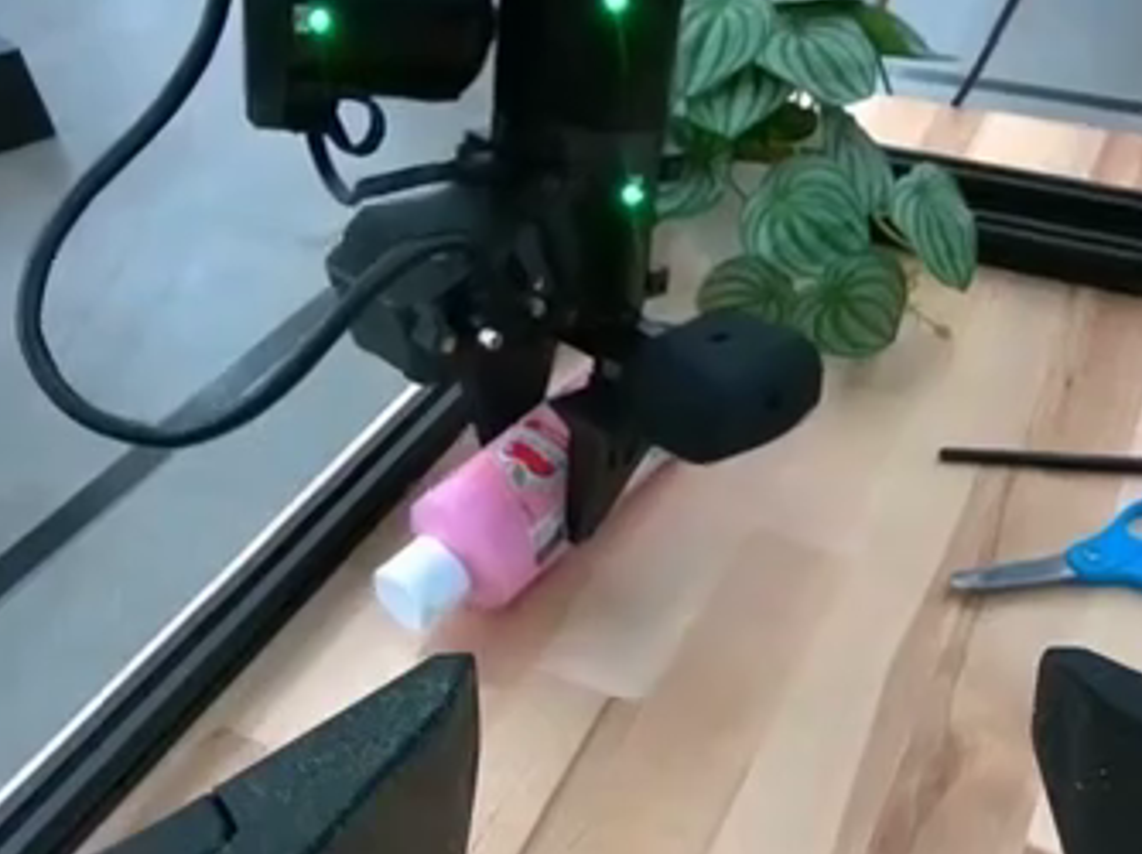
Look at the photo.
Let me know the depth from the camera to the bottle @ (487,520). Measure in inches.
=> Close to 15.4 inches.
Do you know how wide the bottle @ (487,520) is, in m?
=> 0.048 metres
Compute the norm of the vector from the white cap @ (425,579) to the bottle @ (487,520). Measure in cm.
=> Somewhere around 2.9 centimetres.
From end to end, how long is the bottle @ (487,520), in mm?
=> Maybe 81 millimetres.
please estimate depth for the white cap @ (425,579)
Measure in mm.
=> Around 388 millimetres.
